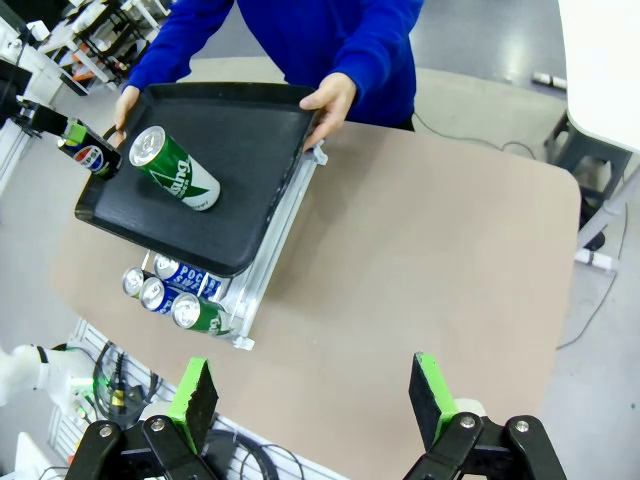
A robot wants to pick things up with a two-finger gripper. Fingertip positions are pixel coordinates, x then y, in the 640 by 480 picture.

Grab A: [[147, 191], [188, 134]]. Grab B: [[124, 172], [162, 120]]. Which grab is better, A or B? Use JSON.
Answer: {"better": "A", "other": "misses"}

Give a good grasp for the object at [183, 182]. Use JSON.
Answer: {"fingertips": [[143, 184], [181, 134]]}

